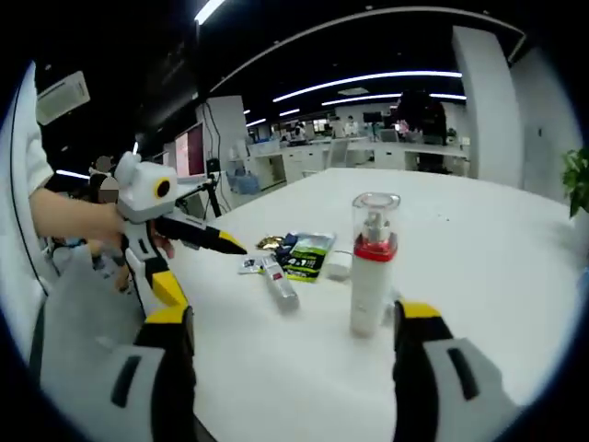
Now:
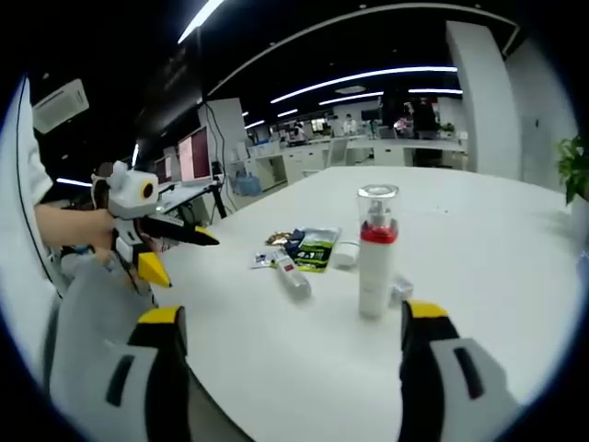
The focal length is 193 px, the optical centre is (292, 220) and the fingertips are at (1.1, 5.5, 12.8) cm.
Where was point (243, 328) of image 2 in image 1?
[226, 338]
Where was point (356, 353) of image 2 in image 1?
[344, 373]
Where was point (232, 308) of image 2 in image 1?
[217, 316]
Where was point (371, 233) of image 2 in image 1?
[366, 249]
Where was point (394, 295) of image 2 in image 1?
[388, 312]
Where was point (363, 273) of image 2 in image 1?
[357, 290]
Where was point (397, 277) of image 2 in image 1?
[393, 293]
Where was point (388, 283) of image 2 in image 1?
[383, 300]
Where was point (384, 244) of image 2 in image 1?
[380, 262]
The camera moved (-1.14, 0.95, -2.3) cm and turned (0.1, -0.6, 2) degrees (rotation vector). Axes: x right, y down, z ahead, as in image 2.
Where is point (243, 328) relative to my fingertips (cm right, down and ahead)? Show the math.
Match in image 1: (226, 338)
Lens distortion: too large to triangulate
Depth ≈ 24.3 cm
Right of the camera ≈ -7.1 cm
Down from the camera ≈ 15.8 cm
Offset = (right, down, depth) − fingertips = (-7.1, 15.8, 24.3) − (1.1, 5.5, 12.8) = (-8.2, 10.3, 11.5) cm
Would closing now pinch that exact spot? no
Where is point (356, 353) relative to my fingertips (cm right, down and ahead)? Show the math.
Match in image 1: (344, 373)
Lens distortion: too large to triangulate
Depth ≈ 17.6 cm
Right of the camera ≈ 7.4 cm
Down from the camera ≈ 15.5 cm
Offset = (right, down, depth) − fingertips = (7.4, 15.5, 17.6) − (1.1, 5.5, 12.8) = (6.3, 10.0, 4.8) cm
Would closing now pinch that exact spot? no
